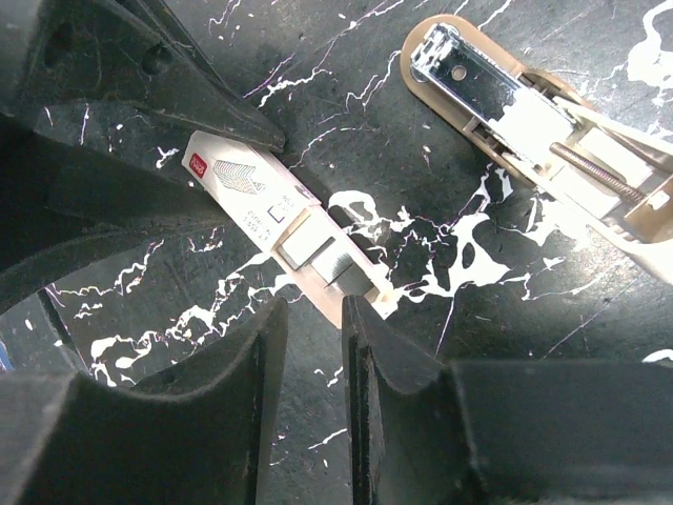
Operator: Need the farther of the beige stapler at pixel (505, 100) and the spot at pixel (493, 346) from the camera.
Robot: I think the spot at pixel (493, 346).
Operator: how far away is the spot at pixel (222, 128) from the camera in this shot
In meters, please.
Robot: Looks like 0.136 m.
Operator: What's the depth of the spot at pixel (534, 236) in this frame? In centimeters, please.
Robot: Around 14.7 cm.
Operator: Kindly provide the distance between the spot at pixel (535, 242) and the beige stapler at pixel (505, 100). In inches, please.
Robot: It comes to 2.0 in.
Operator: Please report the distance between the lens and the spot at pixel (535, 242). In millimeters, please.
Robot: I'd estimate 147 mm.
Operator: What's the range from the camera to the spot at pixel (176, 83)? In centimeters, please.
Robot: Looks like 11.1 cm.
